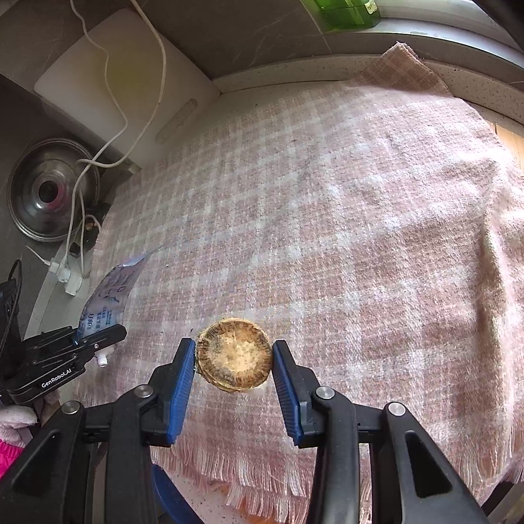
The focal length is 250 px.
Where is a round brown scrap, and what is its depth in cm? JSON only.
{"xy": [234, 358], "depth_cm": 11.7}
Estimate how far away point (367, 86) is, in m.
0.219
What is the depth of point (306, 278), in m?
0.180
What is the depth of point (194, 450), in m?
0.178
